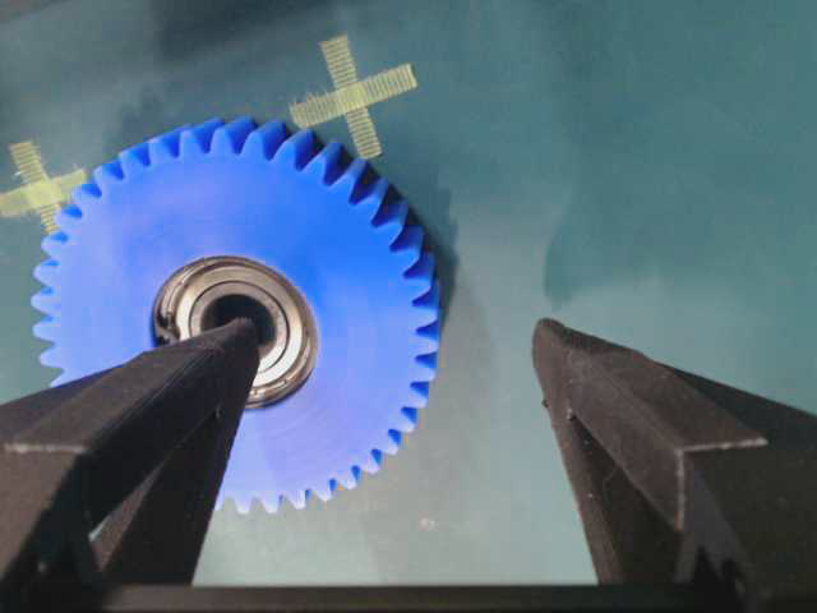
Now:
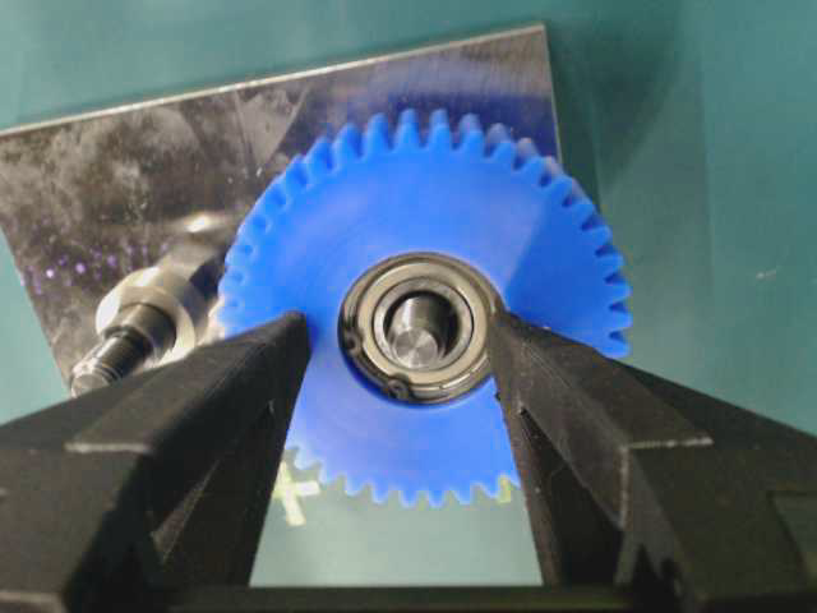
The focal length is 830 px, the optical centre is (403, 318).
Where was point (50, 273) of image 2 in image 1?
out of view
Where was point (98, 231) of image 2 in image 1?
out of view
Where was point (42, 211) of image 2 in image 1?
out of view
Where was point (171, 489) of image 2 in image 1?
on the gripper
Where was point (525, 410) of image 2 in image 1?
on the gripper
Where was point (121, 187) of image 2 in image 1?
out of view
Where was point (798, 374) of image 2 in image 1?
out of view
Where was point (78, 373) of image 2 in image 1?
out of view
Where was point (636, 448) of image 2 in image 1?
on the gripper
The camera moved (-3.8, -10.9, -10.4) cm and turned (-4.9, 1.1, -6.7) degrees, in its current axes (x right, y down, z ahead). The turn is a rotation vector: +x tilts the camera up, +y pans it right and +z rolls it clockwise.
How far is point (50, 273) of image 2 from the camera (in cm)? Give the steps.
In image 1: out of view, so can't triangulate
Depth by eye: about 22.5 cm
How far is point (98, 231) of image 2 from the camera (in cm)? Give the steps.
In image 1: out of view, so can't triangulate
Depth by eye: about 22.0 cm
